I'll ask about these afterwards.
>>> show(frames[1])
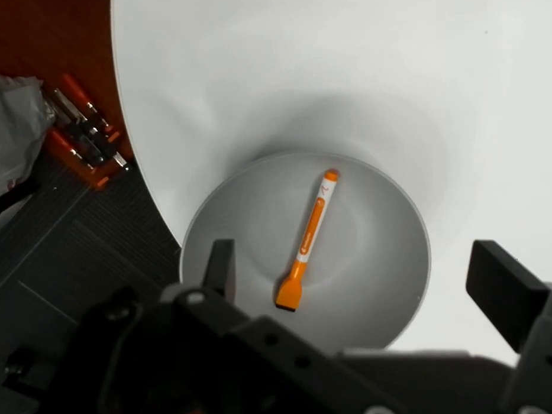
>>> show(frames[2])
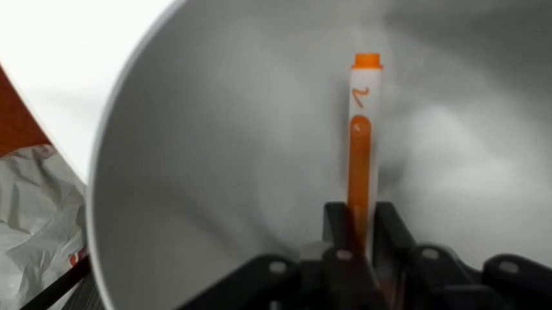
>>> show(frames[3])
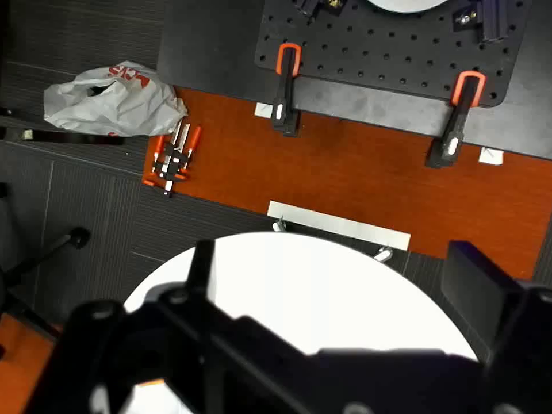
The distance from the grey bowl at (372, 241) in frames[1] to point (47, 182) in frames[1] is 99.3 cm.
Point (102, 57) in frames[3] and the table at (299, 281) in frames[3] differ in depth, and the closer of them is the table at (299, 281) in frames[3].
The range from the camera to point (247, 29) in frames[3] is 62.8 cm.
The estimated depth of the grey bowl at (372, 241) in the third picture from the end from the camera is 34.6 cm.
